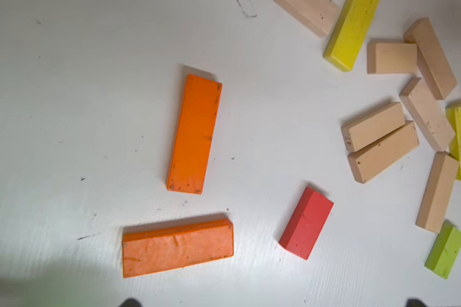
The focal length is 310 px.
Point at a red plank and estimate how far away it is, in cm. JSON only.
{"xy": [314, 207], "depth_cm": 30.4}
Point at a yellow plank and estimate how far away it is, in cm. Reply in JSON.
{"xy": [357, 13], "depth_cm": 30.5}
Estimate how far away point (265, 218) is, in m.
0.30
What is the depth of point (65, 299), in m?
0.23
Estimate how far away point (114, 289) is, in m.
0.25
